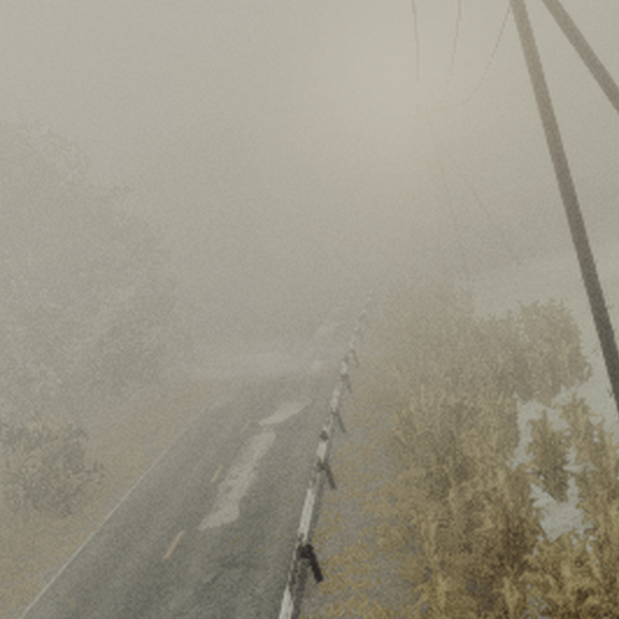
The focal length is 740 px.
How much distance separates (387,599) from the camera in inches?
549

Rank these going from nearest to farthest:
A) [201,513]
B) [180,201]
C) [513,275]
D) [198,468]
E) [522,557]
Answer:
[522,557]
[201,513]
[198,468]
[513,275]
[180,201]

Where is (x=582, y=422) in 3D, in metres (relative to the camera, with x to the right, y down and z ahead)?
(6.37, 2.61, 16.95)

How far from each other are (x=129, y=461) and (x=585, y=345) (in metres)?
18.9

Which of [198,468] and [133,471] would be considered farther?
[133,471]

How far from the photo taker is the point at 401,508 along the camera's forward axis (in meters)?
16.6

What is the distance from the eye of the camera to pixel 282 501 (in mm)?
20248

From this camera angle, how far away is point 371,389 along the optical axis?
90.4ft

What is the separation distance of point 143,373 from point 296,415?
11.7m

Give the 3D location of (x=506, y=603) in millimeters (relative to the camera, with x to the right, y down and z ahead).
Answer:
(3117, 4619, 11640)

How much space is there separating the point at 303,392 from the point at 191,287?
25.3 metres

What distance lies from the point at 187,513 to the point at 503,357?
10938mm

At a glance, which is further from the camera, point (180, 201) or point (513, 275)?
point (180, 201)

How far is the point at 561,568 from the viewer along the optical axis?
10.7 metres

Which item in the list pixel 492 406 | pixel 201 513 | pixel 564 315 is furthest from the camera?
pixel 564 315

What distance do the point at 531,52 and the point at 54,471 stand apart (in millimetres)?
21054

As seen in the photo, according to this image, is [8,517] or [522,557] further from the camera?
[8,517]

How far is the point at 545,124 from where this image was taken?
12.4 metres
